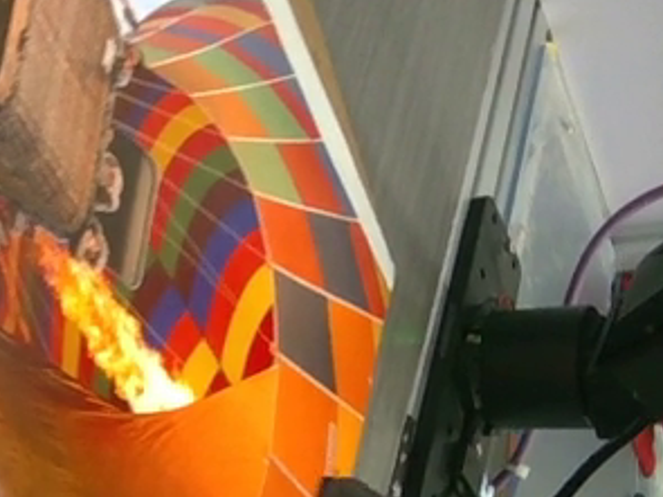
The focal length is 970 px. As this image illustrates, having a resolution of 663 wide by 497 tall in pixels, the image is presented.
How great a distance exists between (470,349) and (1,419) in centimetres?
34.3

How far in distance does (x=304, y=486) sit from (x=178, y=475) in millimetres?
99

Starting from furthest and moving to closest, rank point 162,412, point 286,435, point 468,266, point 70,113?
point 468,266, point 286,435, point 162,412, point 70,113

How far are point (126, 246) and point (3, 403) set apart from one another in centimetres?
6.6

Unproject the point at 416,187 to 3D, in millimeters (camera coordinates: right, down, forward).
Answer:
(40, -29, 512)

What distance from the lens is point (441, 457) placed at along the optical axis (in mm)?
485

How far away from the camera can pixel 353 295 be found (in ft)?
1.39

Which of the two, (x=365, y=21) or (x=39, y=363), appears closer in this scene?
(x=39, y=363)

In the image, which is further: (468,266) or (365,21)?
(468,266)

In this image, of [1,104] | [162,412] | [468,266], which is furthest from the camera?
[468,266]

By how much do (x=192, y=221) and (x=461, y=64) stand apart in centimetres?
32.3

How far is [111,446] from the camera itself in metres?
0.24

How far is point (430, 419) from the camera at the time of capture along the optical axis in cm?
48.5

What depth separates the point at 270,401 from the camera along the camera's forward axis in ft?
1.09

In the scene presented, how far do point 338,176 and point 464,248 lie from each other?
155 mm

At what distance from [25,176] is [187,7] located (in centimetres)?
11.3

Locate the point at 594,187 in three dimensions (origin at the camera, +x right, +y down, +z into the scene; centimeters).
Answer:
(19.9, -4.4, 82.8)

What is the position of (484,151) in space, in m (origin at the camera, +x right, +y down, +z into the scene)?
(0.085, -0.054, 0.608)

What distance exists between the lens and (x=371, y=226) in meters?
0.45

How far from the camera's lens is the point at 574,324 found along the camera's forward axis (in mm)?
502

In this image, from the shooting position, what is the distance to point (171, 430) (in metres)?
0.27

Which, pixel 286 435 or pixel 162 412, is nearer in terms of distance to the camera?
pixel 162 412

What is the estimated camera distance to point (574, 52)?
76.8 centimetres
